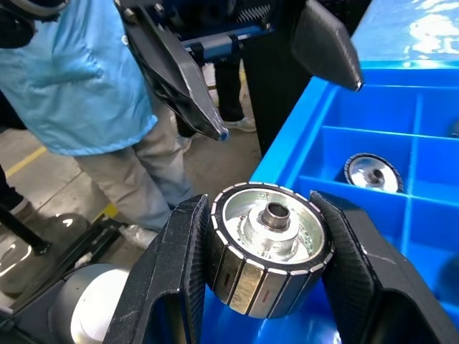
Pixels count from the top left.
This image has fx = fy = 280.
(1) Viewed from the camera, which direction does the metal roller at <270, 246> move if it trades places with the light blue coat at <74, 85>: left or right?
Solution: Left
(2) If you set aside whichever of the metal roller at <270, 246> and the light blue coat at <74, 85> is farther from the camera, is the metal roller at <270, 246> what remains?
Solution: Yes
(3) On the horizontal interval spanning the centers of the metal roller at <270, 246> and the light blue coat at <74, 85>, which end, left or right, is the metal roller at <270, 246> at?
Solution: Right
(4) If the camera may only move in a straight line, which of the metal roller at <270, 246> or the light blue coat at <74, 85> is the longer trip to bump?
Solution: The light blue coat
